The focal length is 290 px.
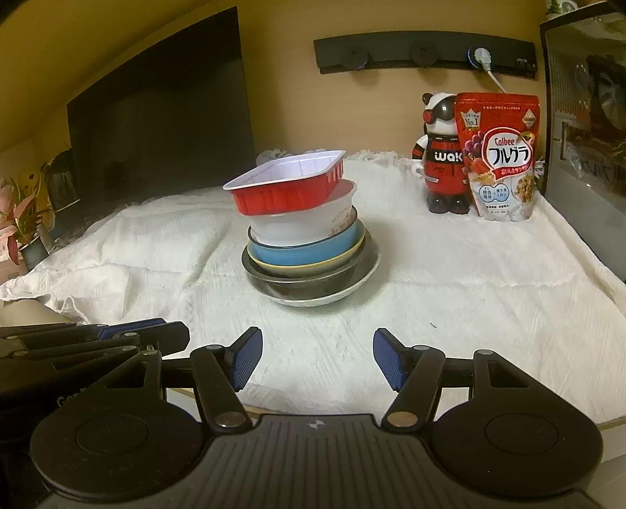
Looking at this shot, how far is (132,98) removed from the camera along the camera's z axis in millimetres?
572

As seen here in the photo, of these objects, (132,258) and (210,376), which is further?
(132,258)

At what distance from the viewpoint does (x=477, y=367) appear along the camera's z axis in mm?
75

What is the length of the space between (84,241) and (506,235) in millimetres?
1070

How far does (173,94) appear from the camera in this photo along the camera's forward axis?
549 mm

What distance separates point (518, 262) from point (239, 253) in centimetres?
47.3

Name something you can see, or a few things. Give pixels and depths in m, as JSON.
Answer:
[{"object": "cloth-covered worktop", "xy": [469, 289], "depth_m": 0.345}, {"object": "red tray", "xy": [287, 187], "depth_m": 0.280}]

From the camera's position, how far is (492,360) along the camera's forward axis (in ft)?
0.254

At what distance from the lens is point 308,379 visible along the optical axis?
27.8 cm

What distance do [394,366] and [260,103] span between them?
71.2 centimetres

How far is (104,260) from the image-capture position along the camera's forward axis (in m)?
0.574

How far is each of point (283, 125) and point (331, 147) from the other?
0.438 ft

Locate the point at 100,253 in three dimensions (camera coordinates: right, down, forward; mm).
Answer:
(-550, -27, 594)

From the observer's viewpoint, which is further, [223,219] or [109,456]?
[223,219]

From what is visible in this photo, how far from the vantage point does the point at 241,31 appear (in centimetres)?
53.6

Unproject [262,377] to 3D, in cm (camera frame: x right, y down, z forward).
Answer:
(-5.6, 11.8, 28.5)

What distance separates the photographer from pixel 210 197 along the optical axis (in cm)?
65.5

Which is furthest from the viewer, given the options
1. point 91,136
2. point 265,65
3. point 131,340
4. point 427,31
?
point 91,136
